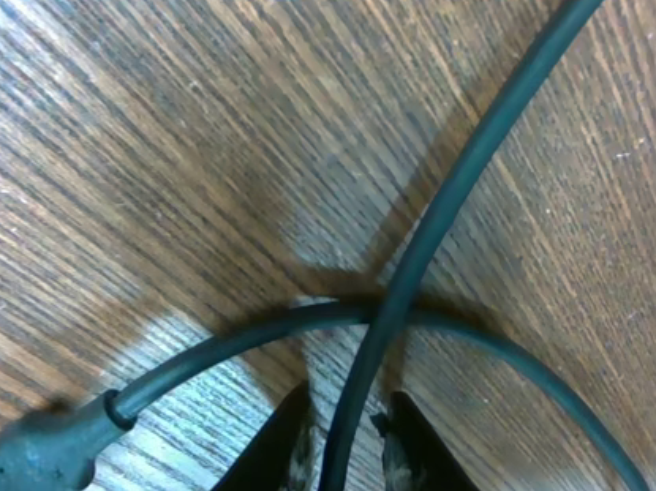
Input: What depth does the camera see pixel column 465, row 10 at, in centimetres?
Output: Approximately 6.6cm
Input: Distance of pixel column 111, row 283 from the lens, in centimetres?
Output: Approximately 7.8cm
Input: What's the distance to pixel column 470, row 163 from the camera position, in centimetres?
Output: Approximately 7.6cm
Input: Depth reading at pixel column 75, row 446, in centimetres?
Output: Approximately 8.3cm
